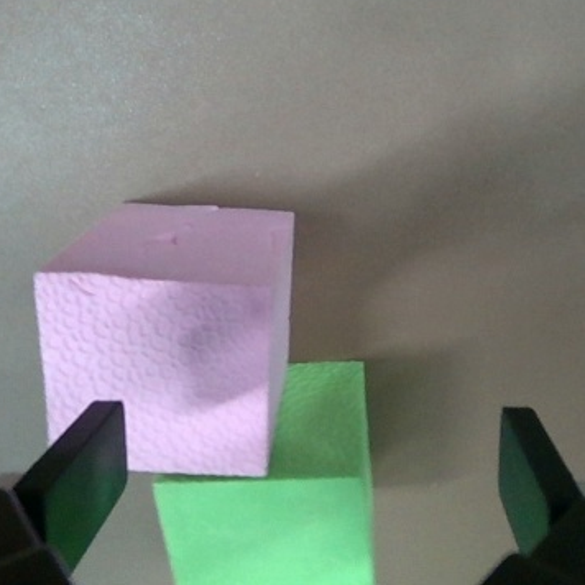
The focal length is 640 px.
The left/right gap between the gripper fingers and the pink block at (168, 340) measures 3.8 centimeters left.
In the gripper frame, the vertical correction needed to align with the green block at (267, 513) is 3.1 centimeters down.
The left-right offset of the green block at (267, 513) with respect to the end effector is 1.5 centimeters left.
